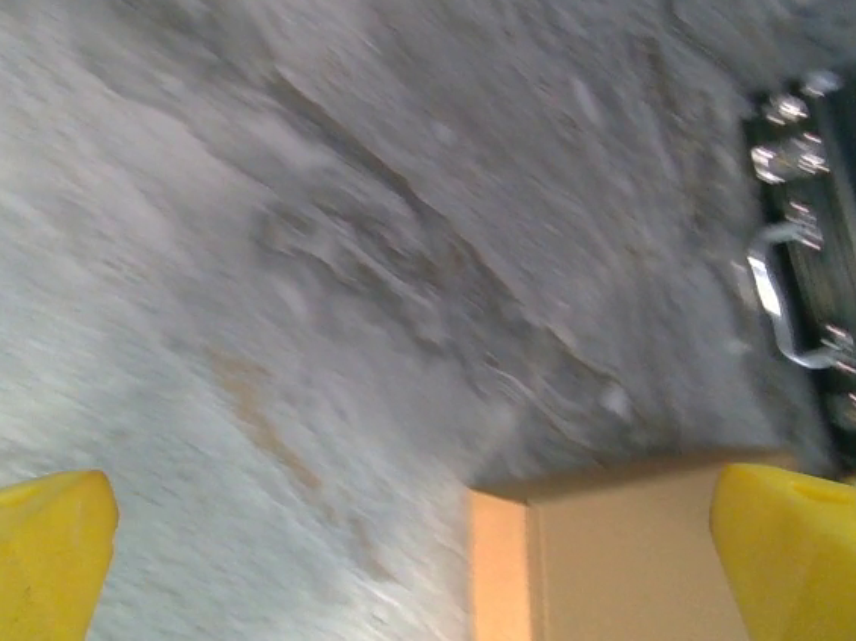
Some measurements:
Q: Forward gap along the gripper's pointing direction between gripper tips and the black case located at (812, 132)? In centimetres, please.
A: about 34 centimetres
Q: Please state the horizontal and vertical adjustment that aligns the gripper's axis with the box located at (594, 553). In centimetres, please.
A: right 8 centimetres / down 15 centimetres
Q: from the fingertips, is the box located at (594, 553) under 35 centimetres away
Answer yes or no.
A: yes
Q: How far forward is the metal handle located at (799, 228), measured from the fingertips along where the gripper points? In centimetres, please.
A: about 33 centimetres
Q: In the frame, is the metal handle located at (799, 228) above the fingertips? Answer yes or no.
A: yes
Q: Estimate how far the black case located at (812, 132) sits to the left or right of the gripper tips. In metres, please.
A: right 0.27 metres
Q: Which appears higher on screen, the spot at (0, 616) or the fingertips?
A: the fingertips
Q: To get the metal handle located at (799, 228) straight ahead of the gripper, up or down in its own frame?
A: down
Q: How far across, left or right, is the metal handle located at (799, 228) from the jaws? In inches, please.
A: right 11 inches
